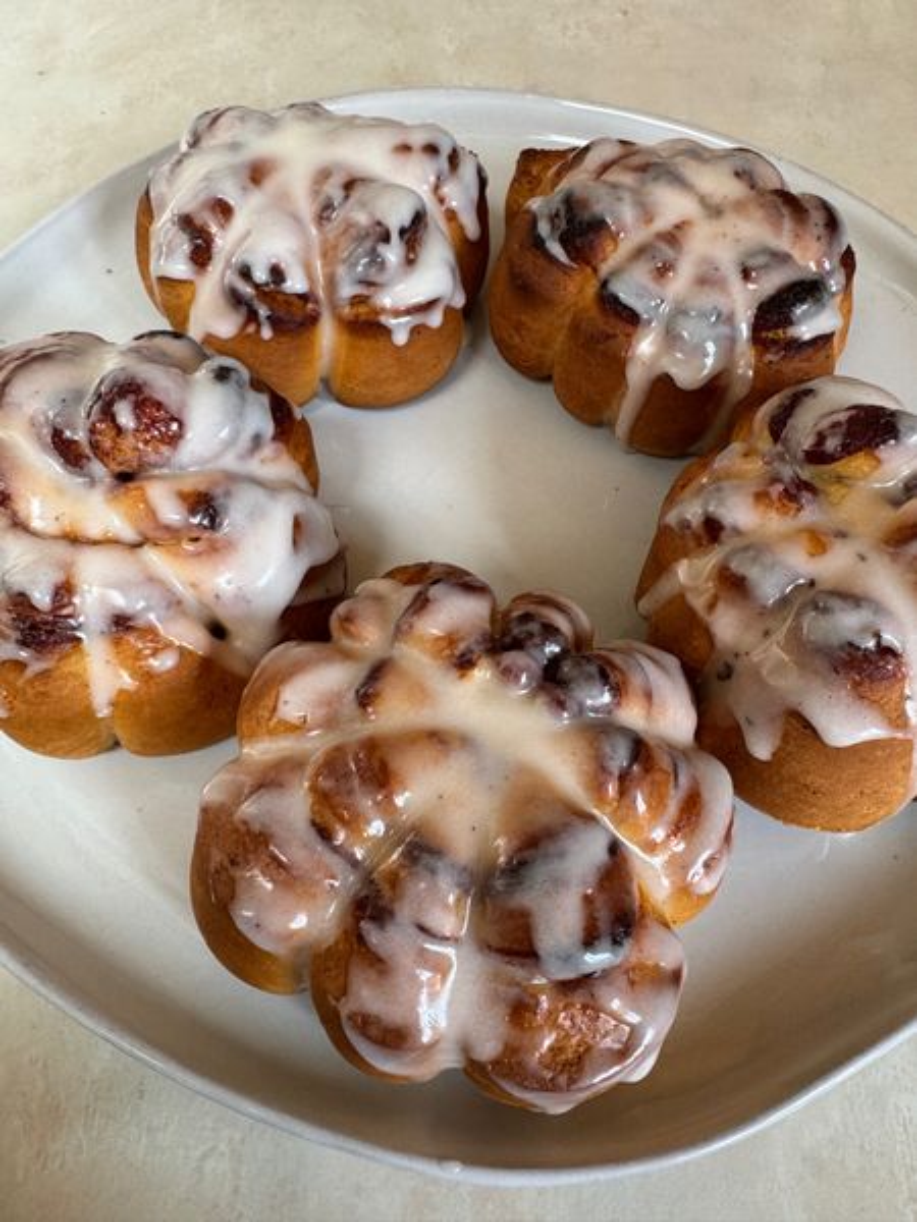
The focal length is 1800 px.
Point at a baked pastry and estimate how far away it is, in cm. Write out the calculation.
Location: (465, 838)
Edges: (265, 658), (669, 1025)
Apparent size = sqrt((669 - 265)^2 + (1025 - 658)^2) = 546 px
Physical size ≈ 9.8 cm
Distance from the camera = focal length * physical size / apparent size = 1800 * 9.8 / 546 = 32.3 cm
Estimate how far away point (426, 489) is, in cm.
40.8
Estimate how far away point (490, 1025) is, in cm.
31.6
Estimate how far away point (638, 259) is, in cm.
38.3
